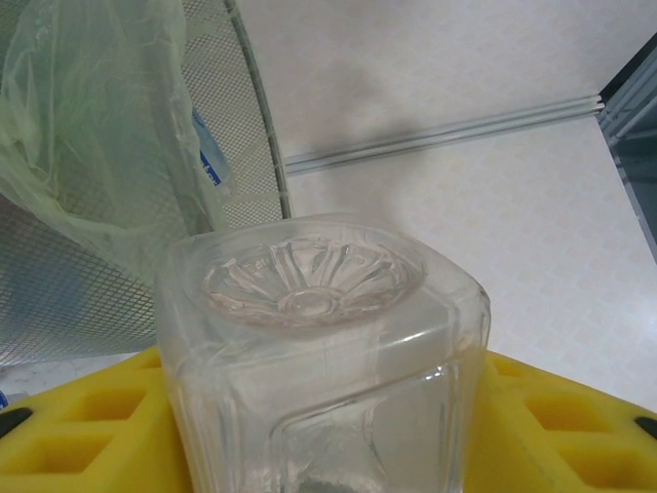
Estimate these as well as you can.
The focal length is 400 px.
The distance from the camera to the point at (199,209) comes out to 15.2 cm.
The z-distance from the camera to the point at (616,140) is 245.2 cm.
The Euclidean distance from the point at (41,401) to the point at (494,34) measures 74.9 cm.
